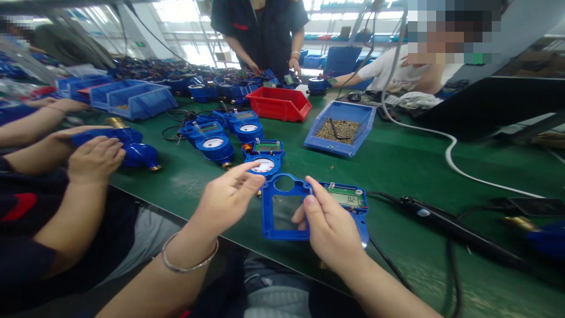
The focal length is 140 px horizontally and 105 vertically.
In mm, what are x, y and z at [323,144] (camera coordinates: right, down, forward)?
(150, -65, 448)

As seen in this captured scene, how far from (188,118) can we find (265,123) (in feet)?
1.10

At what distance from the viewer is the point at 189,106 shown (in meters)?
0.90

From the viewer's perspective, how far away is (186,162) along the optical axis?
0.46 meters

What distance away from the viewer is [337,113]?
1.851 feet

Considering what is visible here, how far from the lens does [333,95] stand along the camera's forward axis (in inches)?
37.25

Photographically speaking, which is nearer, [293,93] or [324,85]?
[293,93]

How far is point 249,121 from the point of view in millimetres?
452

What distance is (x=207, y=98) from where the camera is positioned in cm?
79.8

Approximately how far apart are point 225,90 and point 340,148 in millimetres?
724

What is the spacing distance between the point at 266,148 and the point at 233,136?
0.678 ft

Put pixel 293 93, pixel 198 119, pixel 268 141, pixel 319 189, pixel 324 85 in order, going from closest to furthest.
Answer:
pixel 319 189, pixel 268 141, pixel 198 119, pixel 293 93, pixel 324 85

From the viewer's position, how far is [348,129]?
1.738ft

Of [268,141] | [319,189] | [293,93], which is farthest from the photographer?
[293,93]

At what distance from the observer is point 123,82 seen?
780 mm

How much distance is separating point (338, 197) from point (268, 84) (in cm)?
78.7

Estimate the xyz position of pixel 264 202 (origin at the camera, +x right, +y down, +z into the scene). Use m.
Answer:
(-0.016, 0.078, 0.191)

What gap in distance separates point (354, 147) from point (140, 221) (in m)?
0.75

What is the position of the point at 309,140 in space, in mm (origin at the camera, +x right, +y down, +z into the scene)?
(110, -81, 461)

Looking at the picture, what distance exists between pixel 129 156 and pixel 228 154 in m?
0.26

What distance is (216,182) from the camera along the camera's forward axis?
167mm

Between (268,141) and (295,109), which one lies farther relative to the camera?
(295,109)
